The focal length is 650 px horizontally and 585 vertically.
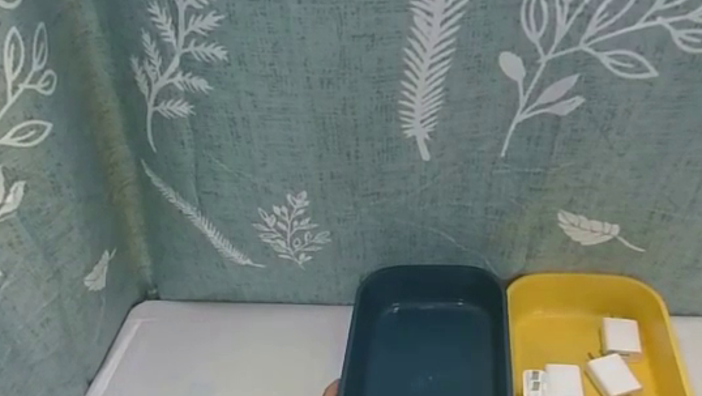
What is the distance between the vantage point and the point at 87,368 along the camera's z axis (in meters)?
0.677

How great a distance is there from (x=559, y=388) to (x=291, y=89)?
40.8cm

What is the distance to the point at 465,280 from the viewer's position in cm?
75.4

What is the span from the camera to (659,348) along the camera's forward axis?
0.654 m

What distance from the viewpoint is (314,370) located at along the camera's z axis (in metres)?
0.707

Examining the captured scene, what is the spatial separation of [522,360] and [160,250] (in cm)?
42.3

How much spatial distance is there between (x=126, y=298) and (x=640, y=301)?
586mm

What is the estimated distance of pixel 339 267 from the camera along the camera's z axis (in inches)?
28.36

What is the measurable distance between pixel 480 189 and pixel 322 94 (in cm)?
19.4

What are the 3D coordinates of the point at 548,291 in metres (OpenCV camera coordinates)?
(0.216, 0.114, 0.695)

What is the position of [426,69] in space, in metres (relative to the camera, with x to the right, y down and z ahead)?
(0.058, -0.109, 0.501)

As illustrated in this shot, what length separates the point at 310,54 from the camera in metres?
0.495

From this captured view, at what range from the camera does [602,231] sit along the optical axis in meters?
0.641

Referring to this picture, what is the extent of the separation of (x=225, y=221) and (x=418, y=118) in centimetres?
23.2

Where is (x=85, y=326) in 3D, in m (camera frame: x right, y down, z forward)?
(-0.266, 0.142, 0.645)

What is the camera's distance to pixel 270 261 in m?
0.703

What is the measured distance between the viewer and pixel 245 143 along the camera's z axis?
56.9 centimetres

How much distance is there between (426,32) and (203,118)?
0.210 m
